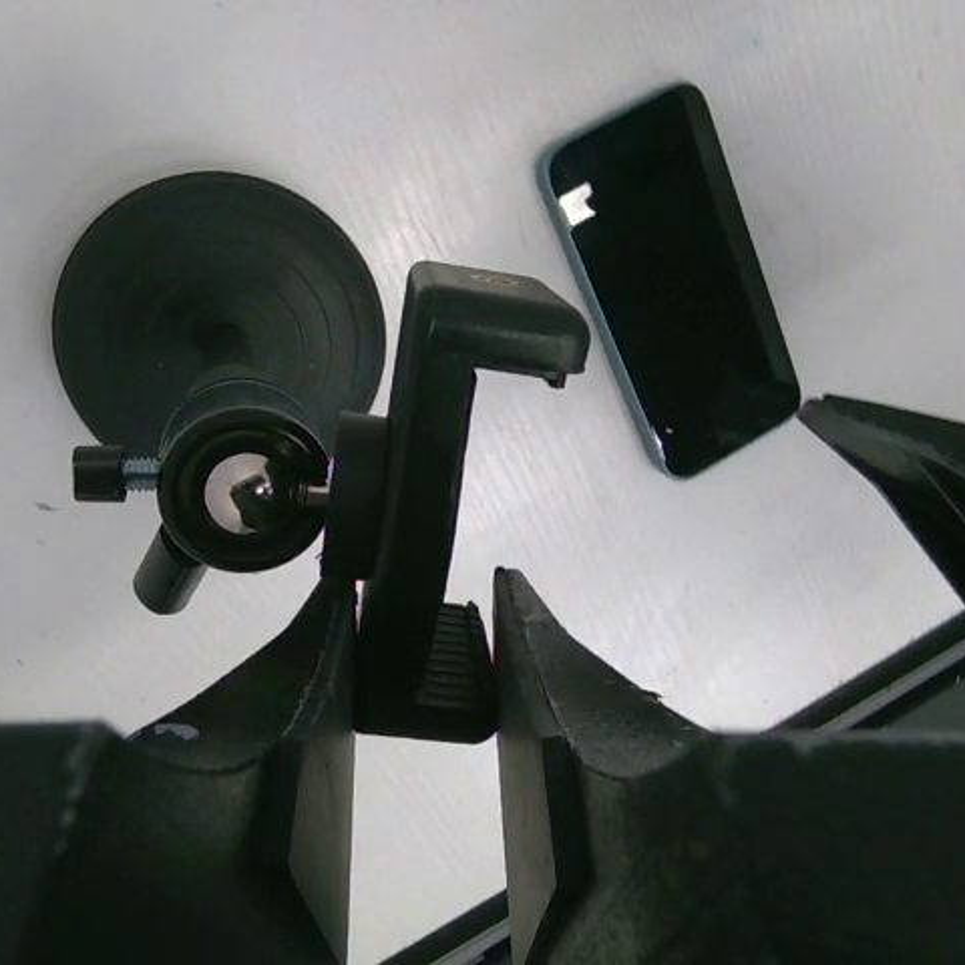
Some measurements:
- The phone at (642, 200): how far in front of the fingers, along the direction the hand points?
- Around 19.5 cm forward.
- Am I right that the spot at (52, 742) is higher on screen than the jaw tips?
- No.
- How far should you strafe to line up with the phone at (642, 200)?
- Approximately 7.7 cm to the right.
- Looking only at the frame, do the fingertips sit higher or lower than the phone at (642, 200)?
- The fingertips are lower in the frame.
